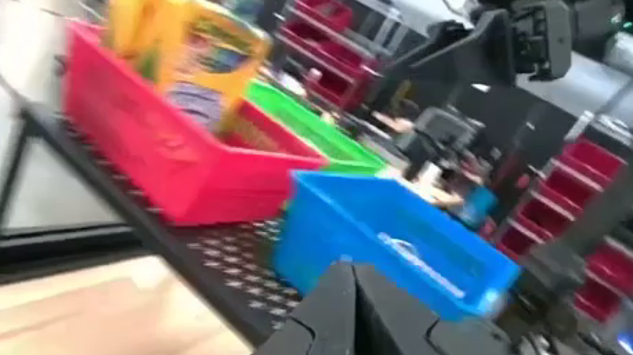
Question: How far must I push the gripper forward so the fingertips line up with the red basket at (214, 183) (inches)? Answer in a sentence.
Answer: Along where the gripper points, the separation between its tips and the red basket at (214, 183) is 4.6 in.

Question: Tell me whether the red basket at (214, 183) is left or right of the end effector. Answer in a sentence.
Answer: Relative to the gripper, the red basket at (214, 183) is on the left.

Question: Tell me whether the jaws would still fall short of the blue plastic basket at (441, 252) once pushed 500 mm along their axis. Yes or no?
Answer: no

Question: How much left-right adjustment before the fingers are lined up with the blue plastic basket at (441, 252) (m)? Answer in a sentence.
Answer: The lateral move that lines the hand up with the blue plastic basket at (441, 252) is 0.085 m right.

